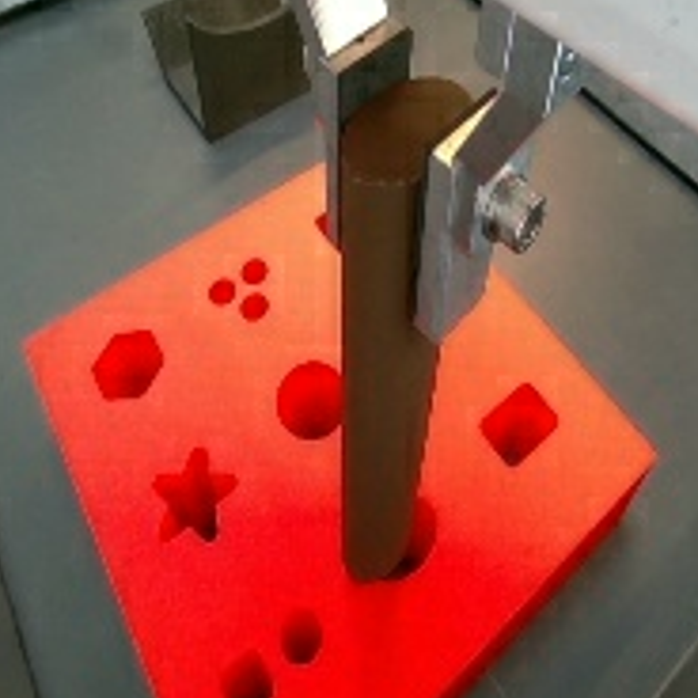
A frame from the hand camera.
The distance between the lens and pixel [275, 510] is 26.5 centimetres.
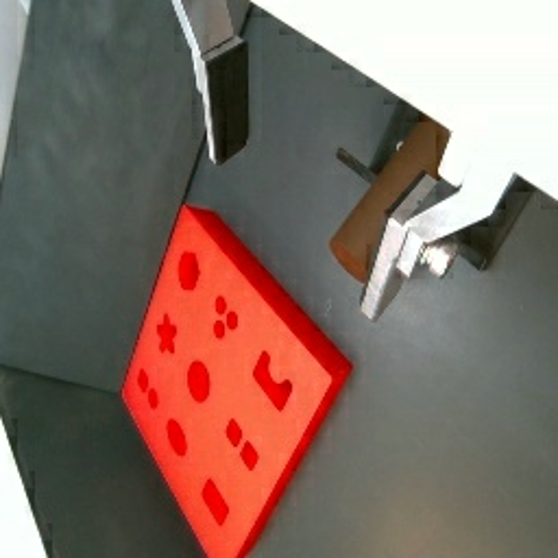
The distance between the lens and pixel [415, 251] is 10.4 centimetres.
